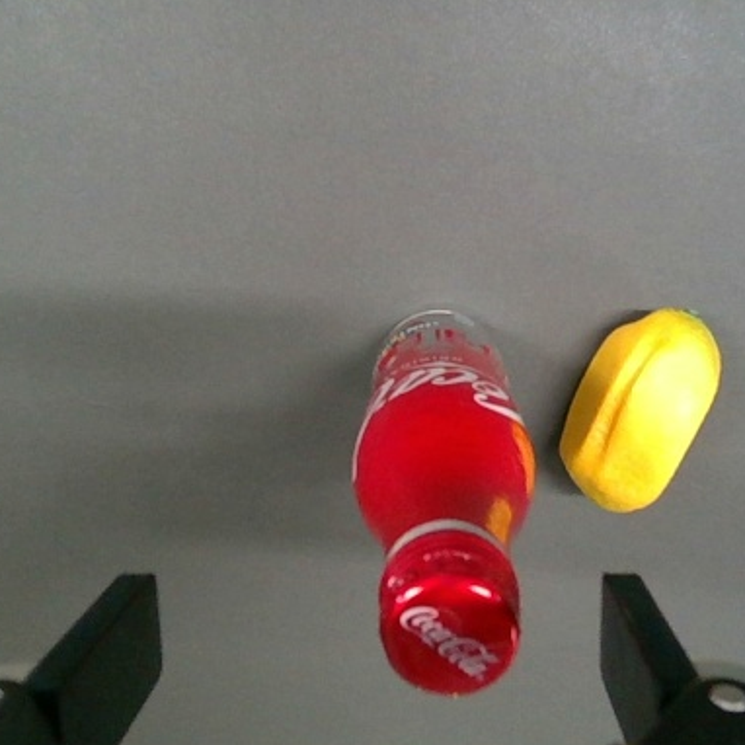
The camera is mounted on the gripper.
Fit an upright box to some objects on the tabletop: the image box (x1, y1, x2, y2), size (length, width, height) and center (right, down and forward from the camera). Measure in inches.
red coca-cola bottle: [353, 310, 534, 694]; [1.6, 1.5, 7.2]; [0.8, 0.5, 8.8] in
yellow fruit: [560, 308, 722, 511]; [3.0, 1.5, 1.8]; [3.9, 0.4, 11.3] in

